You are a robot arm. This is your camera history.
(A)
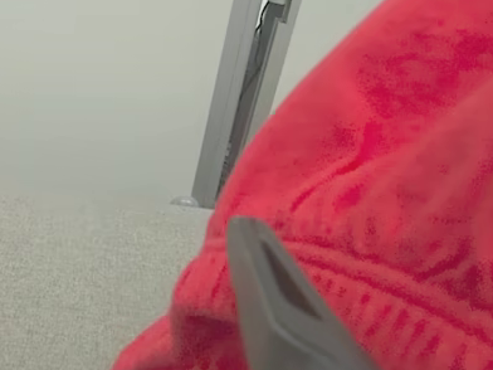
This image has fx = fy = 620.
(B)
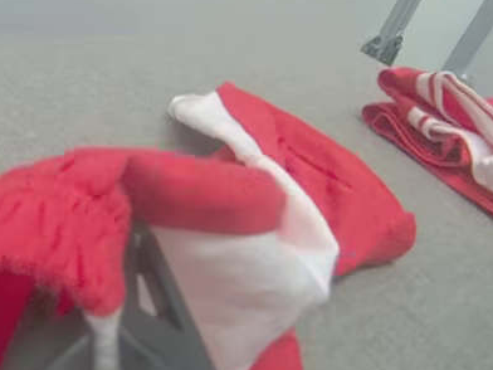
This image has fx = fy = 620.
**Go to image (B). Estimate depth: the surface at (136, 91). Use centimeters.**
33.7 centimetres

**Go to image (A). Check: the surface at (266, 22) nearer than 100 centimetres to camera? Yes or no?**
Yes

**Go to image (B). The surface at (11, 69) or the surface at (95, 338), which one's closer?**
The surface at (95, 338)

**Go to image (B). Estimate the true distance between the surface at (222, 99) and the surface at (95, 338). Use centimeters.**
23.9 centimetres

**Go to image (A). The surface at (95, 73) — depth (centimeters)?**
67.8 centimetres

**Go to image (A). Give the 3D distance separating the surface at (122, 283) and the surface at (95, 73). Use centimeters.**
39.8 centimetres

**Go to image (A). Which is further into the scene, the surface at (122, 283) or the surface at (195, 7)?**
The surface at (195, 7)

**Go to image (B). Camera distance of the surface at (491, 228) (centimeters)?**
35.7 centimetres

